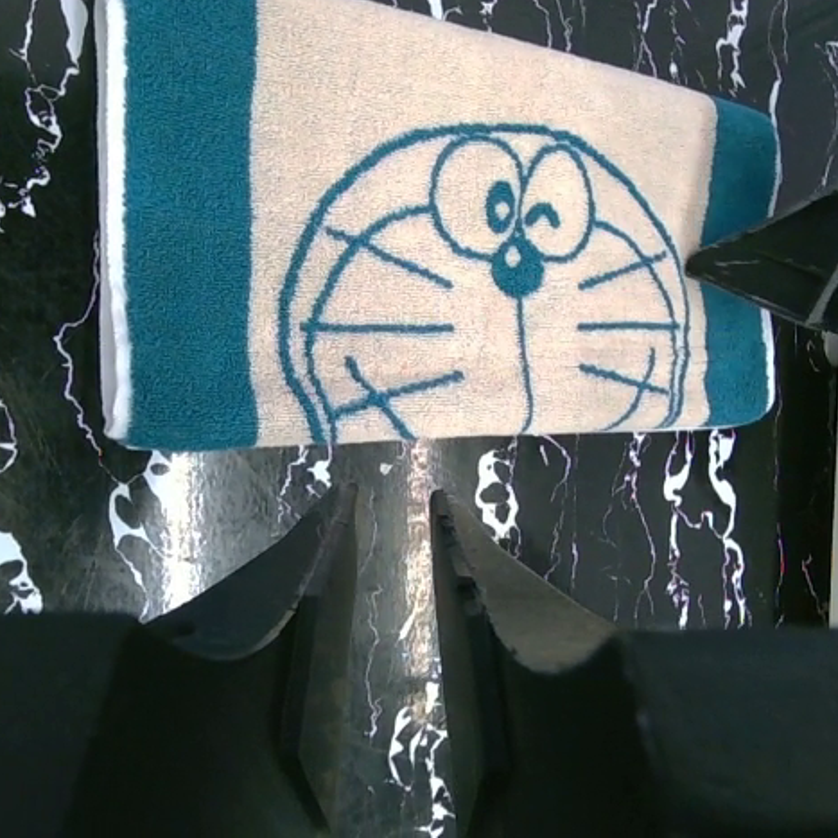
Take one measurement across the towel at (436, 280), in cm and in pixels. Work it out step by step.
Real size ~ 17.4 cm
Endpoints: (436, 22), (436, 435)
Size in pixels = 435 - 22 = 413 px
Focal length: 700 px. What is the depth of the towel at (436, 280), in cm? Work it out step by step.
Distance = focal length * real size / size in pixels = 700 * 17.4 / 413 = 29.5 cm
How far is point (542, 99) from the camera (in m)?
0.32
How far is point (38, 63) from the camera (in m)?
0.24
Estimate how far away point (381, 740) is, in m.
0.32
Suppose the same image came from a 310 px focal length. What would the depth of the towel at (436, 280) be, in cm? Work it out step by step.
Distance = focal length * real size / size in pixels = 310 * 17.4 / 413 = 13.1 cm
